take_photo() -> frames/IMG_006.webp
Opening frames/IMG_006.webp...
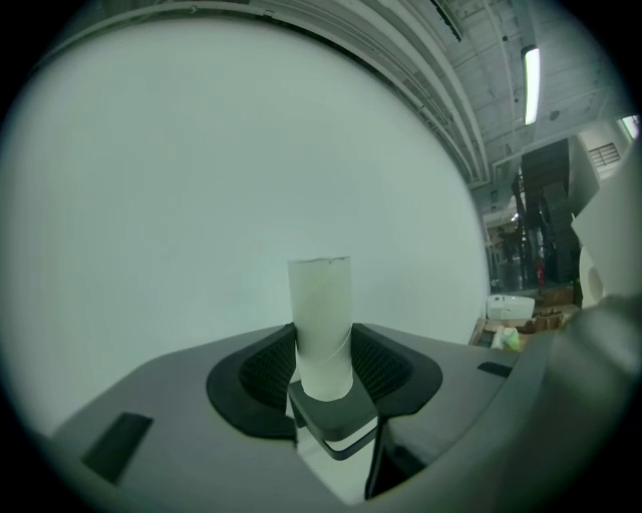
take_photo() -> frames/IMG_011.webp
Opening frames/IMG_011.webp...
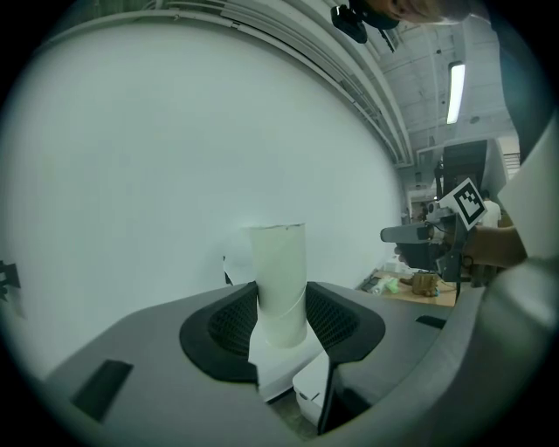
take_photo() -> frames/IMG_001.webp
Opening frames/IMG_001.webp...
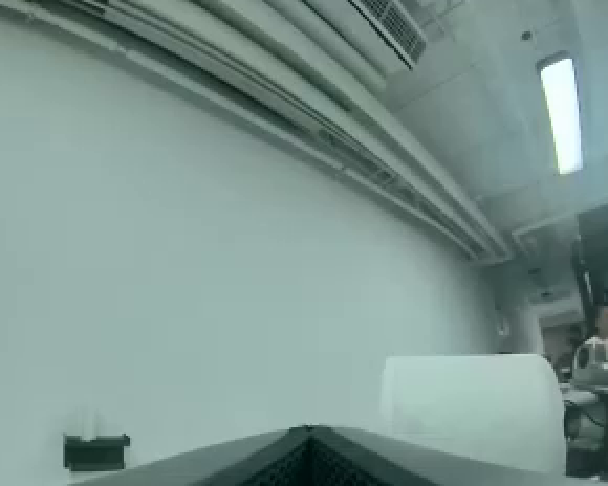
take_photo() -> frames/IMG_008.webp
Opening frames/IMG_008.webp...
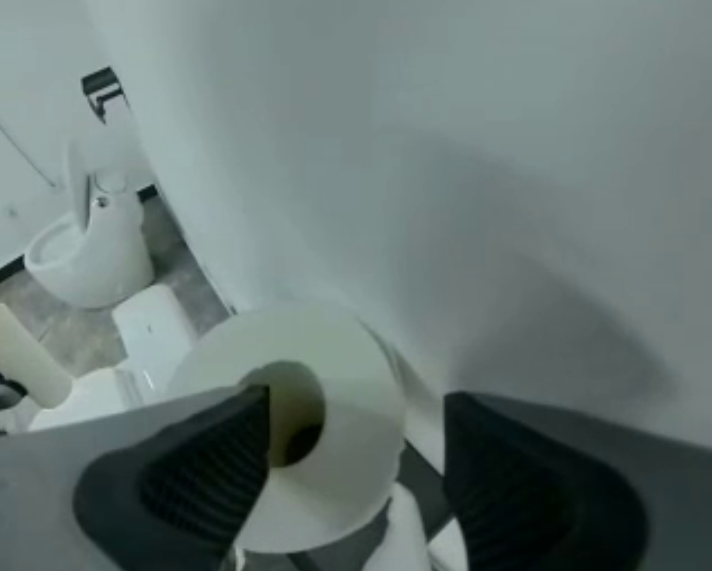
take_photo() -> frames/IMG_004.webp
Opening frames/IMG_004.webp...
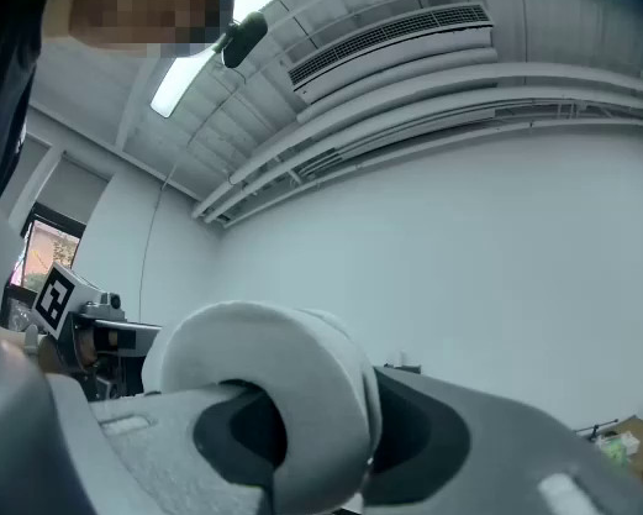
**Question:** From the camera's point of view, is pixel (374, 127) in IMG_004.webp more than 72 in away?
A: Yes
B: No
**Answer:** B

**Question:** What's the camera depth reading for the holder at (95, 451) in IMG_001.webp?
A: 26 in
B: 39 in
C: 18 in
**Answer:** A

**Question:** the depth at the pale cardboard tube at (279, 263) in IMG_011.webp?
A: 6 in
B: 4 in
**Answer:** B

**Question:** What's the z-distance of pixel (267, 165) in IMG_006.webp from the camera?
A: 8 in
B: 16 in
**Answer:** A

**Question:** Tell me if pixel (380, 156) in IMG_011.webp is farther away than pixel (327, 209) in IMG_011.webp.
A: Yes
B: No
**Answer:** A

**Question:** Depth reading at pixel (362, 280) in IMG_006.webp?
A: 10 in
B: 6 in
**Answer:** A

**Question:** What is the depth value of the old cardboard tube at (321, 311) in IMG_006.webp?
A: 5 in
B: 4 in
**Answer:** B

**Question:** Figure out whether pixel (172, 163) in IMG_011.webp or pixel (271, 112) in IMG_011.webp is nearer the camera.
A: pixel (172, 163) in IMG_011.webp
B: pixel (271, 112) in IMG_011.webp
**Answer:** A

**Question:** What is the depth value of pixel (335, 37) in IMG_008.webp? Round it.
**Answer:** 2 in

